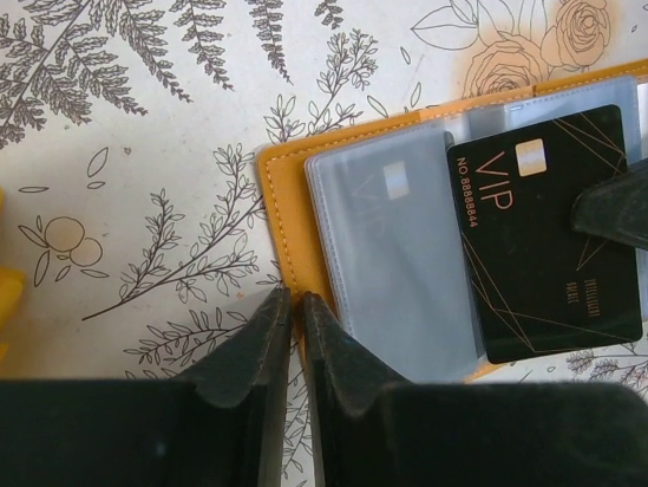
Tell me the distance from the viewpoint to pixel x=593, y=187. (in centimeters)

15.4

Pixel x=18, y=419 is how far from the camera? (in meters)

0.031

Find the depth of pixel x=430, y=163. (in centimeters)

15.6

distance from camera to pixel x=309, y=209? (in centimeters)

14.7

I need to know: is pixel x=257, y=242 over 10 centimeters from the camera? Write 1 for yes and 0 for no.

1

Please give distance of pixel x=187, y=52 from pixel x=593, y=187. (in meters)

0.133

